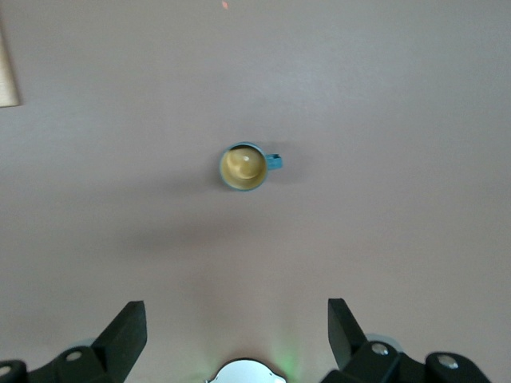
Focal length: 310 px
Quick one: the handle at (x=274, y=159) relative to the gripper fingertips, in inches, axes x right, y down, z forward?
1.6, -4.7, 15.5

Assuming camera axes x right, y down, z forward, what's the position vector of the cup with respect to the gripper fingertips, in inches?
-0.5, -4.4, 17.1

